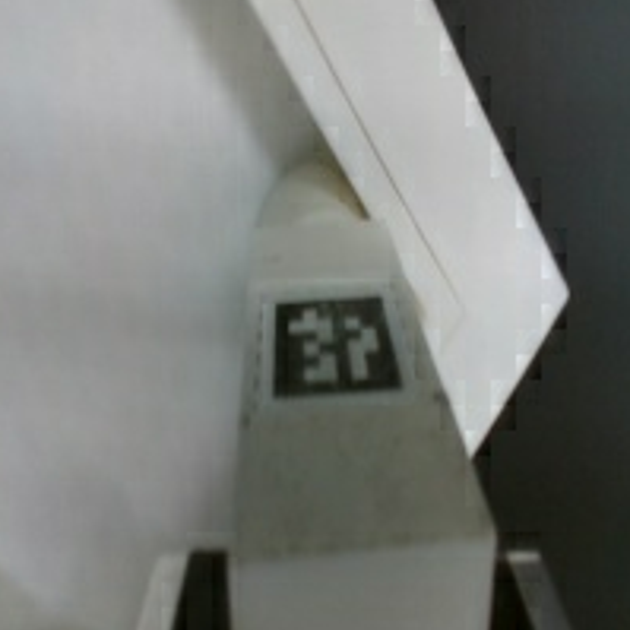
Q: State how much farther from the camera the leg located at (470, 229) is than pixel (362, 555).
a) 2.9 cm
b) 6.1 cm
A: b)
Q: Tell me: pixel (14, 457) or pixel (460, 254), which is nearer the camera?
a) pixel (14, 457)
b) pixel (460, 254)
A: b)
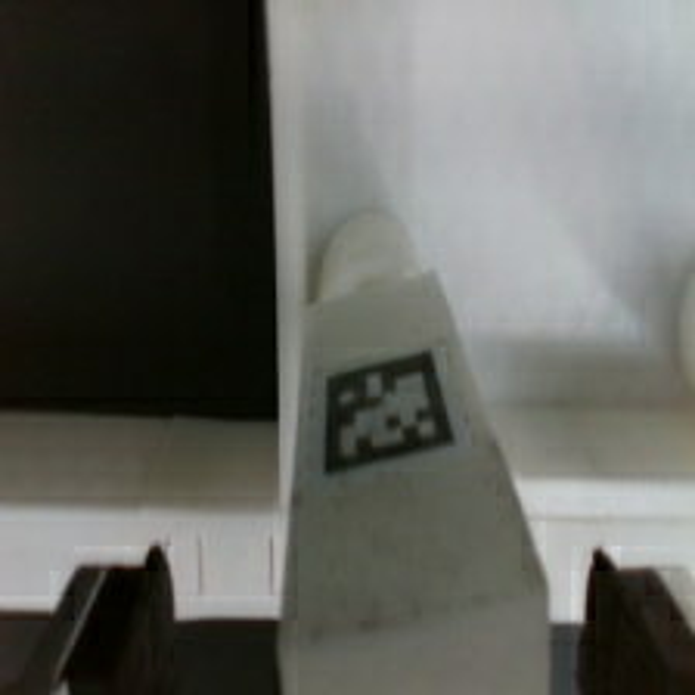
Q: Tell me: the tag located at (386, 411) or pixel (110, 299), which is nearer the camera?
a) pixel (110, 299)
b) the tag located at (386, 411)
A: b)
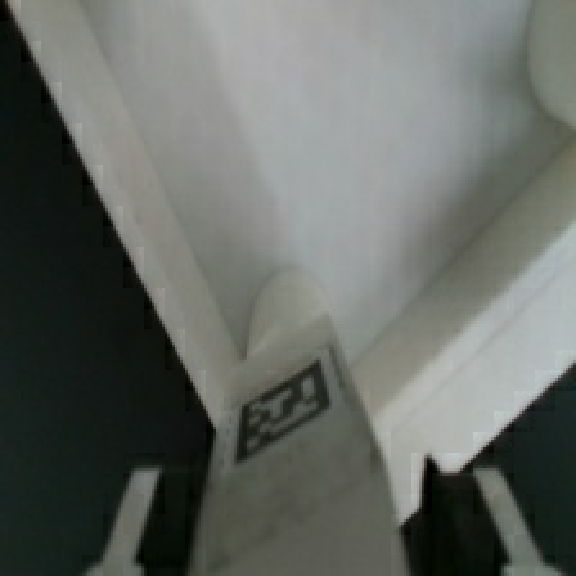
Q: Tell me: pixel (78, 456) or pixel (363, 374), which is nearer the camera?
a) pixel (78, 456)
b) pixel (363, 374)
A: b)
